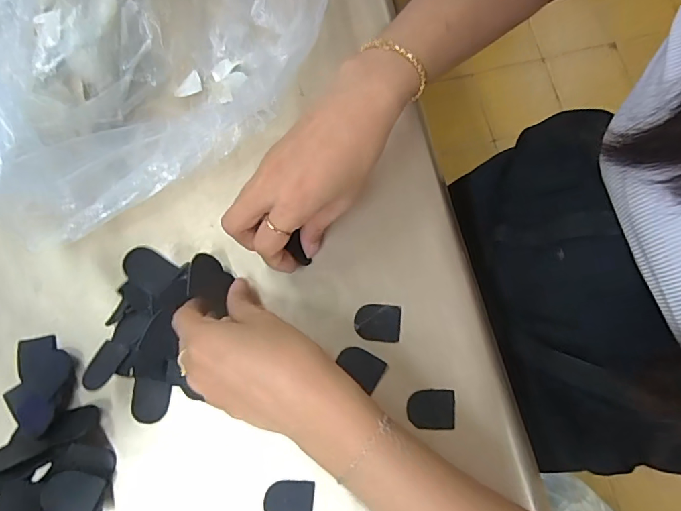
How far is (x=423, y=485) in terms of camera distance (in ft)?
0.81

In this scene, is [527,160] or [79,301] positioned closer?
[79,301]

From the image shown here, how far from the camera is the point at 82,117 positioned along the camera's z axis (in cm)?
33.8

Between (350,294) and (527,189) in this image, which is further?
(527,189)

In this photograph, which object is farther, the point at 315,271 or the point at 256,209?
the point at 315,271

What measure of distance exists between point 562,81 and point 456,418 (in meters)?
1.25

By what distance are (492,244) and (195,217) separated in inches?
10.83

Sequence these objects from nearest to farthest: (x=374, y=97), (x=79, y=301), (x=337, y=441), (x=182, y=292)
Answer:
(x=337, y=441)
(x=374, y=97)
(x=182, y=292)
(x=79, y=301)

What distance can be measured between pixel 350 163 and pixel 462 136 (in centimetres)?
89.0

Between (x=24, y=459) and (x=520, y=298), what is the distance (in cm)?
41.3

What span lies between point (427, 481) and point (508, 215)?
28.9 centimetres

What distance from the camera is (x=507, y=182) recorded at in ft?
1.61

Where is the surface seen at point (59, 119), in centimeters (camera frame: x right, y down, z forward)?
(-20.3, -9.8, 32.9)

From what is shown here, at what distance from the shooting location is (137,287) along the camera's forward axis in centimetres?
30.7

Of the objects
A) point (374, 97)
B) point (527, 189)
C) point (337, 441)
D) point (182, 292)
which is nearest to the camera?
point (337, 441)

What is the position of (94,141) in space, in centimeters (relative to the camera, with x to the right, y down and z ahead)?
(-17.7, -8.2, 32.9)

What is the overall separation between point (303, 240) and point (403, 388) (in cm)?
13.1

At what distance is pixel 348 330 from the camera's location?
344 mm

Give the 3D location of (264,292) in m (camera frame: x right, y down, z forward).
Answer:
(-0.058, 0.028, 0.350)

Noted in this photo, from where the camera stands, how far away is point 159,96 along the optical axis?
1.205ft

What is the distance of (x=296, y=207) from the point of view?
0.947ft

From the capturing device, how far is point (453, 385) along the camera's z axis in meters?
0.34

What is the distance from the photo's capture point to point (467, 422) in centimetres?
32.9
